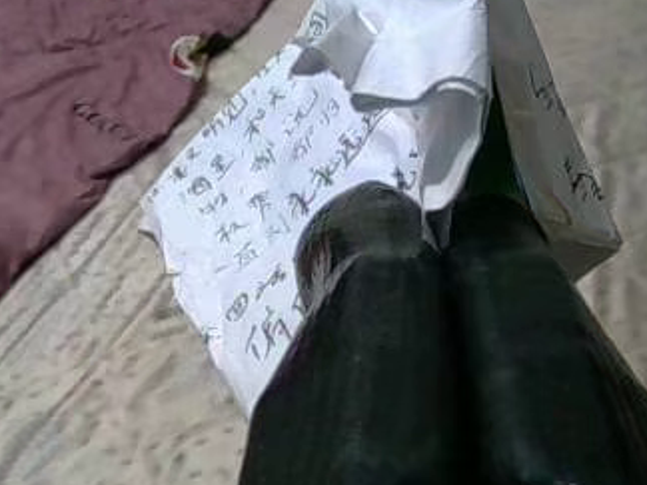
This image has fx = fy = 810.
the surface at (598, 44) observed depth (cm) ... 92.0
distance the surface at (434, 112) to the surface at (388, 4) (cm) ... 2.7
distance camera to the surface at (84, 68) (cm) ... 95.8
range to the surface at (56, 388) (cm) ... 60.6
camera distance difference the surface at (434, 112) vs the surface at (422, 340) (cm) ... 2.4
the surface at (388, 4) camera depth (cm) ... 11.1
